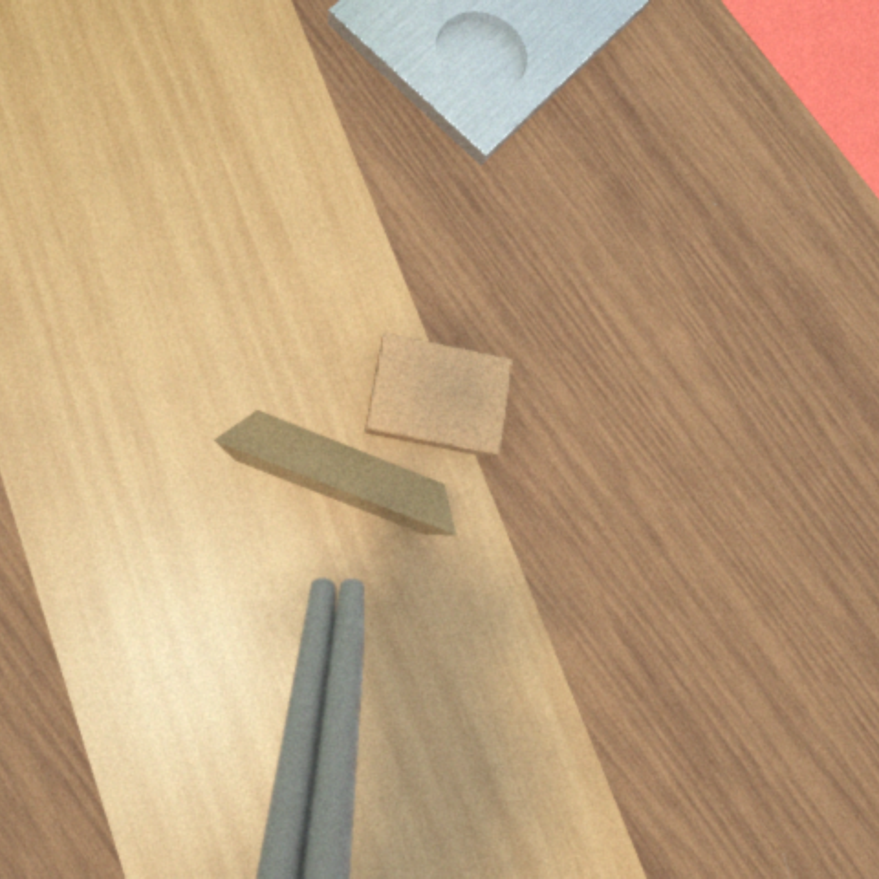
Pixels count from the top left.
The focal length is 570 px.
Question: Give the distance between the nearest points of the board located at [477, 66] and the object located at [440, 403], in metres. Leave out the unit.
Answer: 0.111

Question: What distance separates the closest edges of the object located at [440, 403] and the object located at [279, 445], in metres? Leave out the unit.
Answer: 0.009

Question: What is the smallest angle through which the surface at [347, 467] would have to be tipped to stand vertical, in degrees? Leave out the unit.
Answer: 24

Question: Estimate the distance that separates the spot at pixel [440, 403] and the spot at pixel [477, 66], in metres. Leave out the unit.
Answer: 0.199

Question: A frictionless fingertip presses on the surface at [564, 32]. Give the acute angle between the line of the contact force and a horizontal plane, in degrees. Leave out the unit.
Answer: 90

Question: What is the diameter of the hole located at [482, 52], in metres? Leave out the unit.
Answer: 0.052

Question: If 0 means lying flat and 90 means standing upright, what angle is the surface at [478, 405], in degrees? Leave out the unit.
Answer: 0

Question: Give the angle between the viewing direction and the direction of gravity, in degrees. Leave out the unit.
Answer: 16

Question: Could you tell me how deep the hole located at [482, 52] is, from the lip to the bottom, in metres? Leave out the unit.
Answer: 0.006

